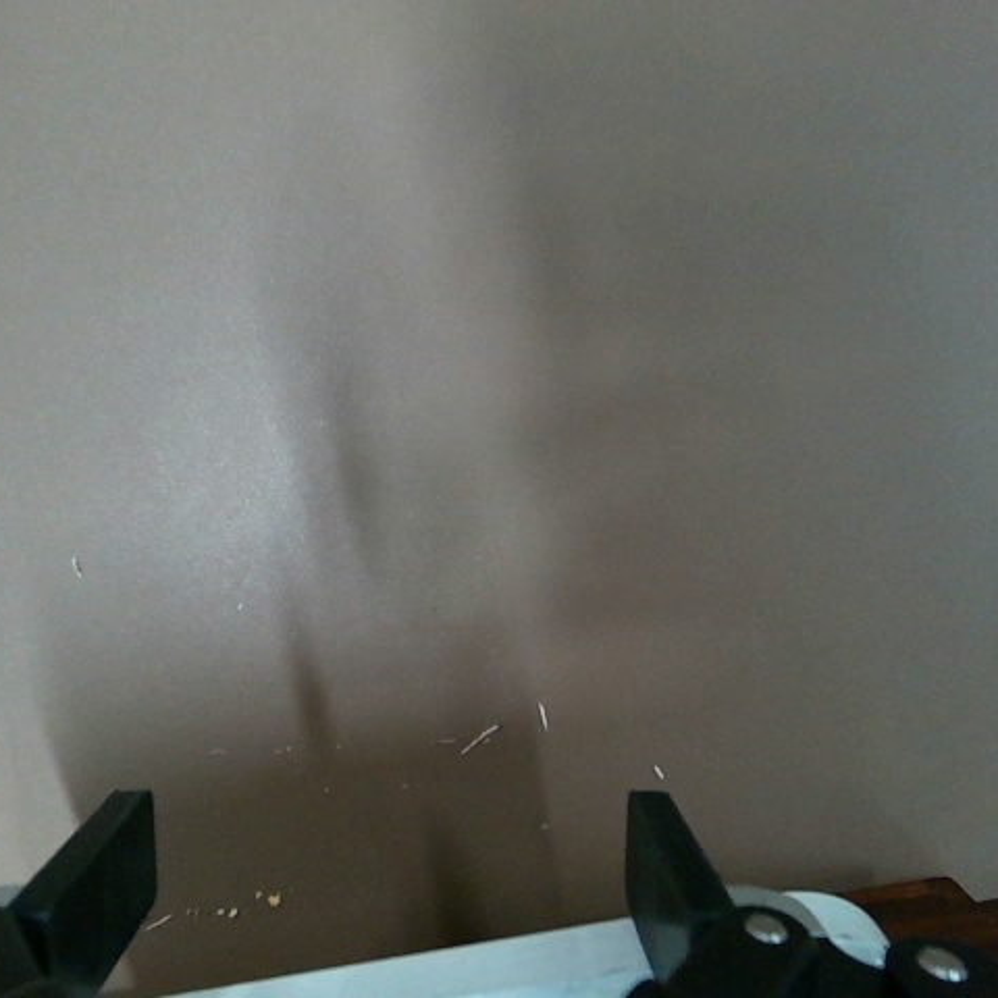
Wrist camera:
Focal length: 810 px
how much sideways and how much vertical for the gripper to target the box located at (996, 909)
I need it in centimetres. right: 20.9 centimetres and down: 9.2 centimetres
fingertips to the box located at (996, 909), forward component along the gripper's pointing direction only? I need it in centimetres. 11.5 centimetres
